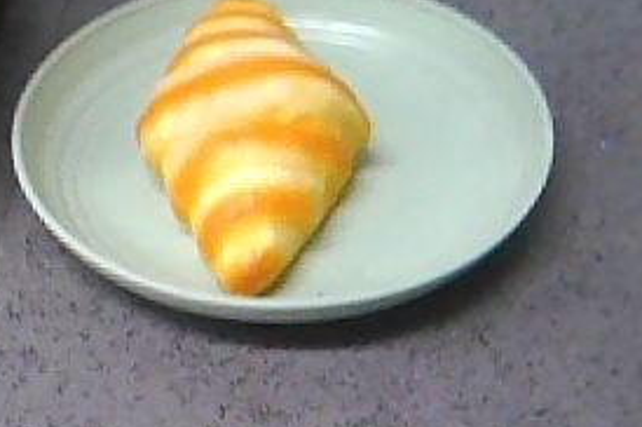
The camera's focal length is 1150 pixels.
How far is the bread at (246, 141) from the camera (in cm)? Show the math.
Real size ≈ 7.3 cm
Opposite edges: (177, 207), (327, 65)
Apparent size = √((327 − 177)² + (207 − 65)²) = 207 px
Distance from the camera = focal length × real size / apparent size = 1150 × 7.3 / 207 = 40.6 cm
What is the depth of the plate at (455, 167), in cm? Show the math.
Real size ≈ 19.1 cm
Opposite edges: (12, 148), (551, 148)
Apparent size = 551 − 12 = 539 px
Distance from the camera = focal length × real size / apparent size = 1150 × 19.1 / 539 = 40.8 cm
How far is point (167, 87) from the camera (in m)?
0.416
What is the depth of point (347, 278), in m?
0.395
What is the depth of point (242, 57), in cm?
40.9
